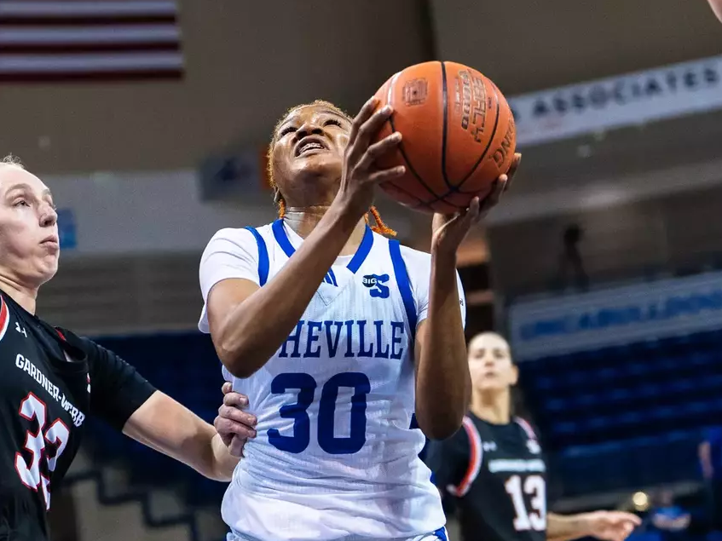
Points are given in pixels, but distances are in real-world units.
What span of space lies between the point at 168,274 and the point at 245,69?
3.12 meters

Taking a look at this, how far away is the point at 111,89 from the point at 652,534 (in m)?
9.62

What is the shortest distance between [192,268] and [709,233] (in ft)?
24.8

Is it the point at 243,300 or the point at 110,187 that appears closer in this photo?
the point at 243,300

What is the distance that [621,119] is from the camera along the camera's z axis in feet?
58.8

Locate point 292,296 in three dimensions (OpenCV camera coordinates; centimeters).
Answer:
(-15, 6, 307)

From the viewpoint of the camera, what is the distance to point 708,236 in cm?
2099

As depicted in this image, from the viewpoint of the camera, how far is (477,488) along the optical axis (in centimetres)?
694

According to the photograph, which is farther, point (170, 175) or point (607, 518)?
point (170, 175)

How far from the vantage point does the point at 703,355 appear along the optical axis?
19.0 meters

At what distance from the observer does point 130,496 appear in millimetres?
16766

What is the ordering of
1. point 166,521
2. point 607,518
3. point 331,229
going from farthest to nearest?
point 166,521
point 607,518
point 331,229

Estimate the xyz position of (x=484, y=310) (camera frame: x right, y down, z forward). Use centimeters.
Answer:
(180, 59, 2073)

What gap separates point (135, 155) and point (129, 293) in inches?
75.4

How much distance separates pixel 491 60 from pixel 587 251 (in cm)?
344

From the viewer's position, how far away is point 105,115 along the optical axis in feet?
63.2

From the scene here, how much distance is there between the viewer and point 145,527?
1677cm

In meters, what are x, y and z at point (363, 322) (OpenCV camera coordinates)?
(0.01, 0.13, 3.45)

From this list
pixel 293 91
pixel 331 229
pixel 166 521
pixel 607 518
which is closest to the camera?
pixel 331 229

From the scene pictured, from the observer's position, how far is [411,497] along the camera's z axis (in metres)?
3.49

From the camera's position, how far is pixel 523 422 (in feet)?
24.5

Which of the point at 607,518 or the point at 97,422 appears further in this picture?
the point at 97,422

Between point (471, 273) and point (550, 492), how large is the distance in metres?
6.10
